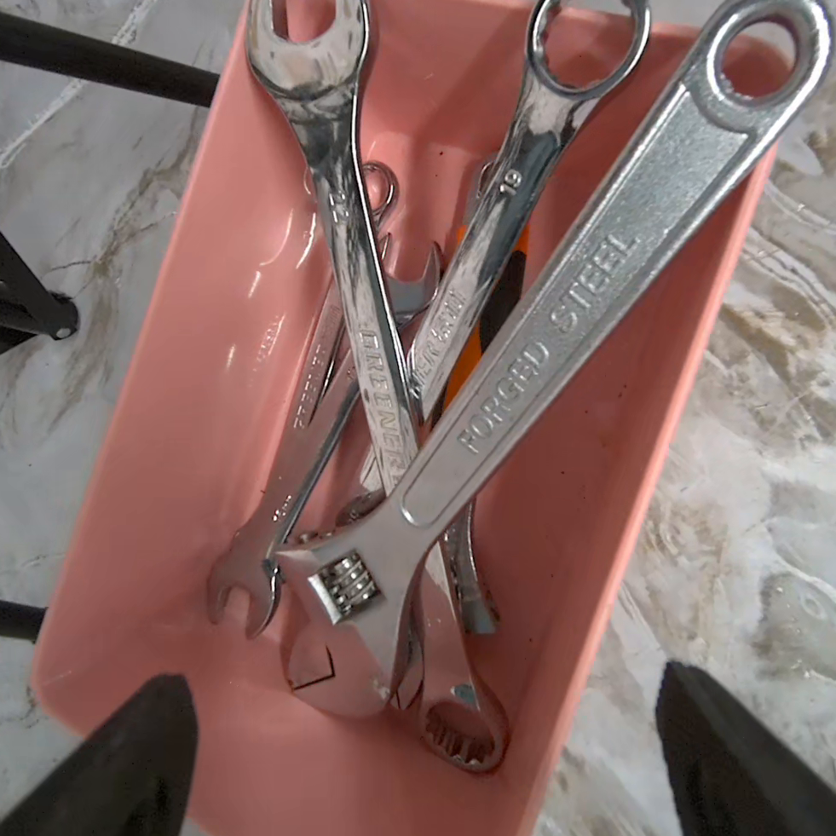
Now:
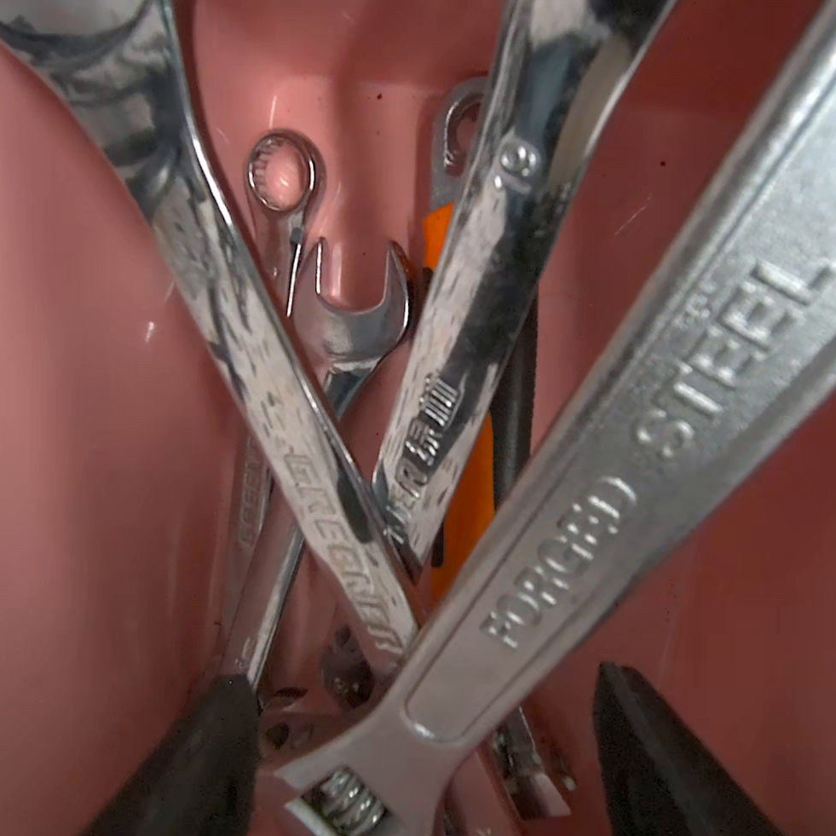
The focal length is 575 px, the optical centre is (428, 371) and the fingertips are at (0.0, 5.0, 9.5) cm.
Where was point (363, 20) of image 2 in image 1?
[440, 108]
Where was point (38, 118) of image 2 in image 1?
[264, 130]
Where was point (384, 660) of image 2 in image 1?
[392, 480]
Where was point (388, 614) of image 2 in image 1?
[401, 443]
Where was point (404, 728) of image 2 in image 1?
[399, 516]
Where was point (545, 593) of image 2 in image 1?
[496, 414]
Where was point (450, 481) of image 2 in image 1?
[455, 365]
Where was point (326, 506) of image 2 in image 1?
[379, 366]
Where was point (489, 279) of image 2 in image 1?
[492, 241]
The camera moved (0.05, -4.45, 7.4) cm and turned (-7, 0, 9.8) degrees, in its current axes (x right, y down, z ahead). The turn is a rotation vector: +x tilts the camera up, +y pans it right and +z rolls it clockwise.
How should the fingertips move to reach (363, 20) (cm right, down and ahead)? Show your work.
Match in image 1: (440, 108)
Lens distortion: small, but non-square pixels can throw off triangulation
Depth by eye ≈ 12.5 cm
Right of the camera ≈ -1.4 cm
Down from the camera ≈ -7.2 cm
Offset = (right, down, depth) - fingertips = (-1.4, -7.2, 12.5) - (0.0, 5.0, 9.5) = (-1.4, -12.2, 3.0) cm
Between the fingers? no
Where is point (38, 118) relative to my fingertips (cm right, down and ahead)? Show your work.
Match in image 1: (264, 130)
Lens distortion: small
Without the rotation = (264, 130) rotated by (7, 0, -9.8) degrees = (207, 77)
Disparity in x = 207 - 38 = 169 px
Pixels from centre = 207 - 428 = -221 px
Depth = (focal length * move right - pixels from centre * move ahead) / disparity = (575 * 0.05 - (-221) * 7.4) / 169 = (28.75 - (-1635.4)) / 169 = 1664.15 / 169 = 9.8 cm
Right of the camera ≈ -6.6 cm
Down from the camera ≈ -4.1 cm
Offset = (right, down, depth) - fingertips = (-6.6, -4.1, 9.8) - (0.0, 5.0, 9.5) = (-6.6, -9.1, 0.3) cm
Between the fingers? no
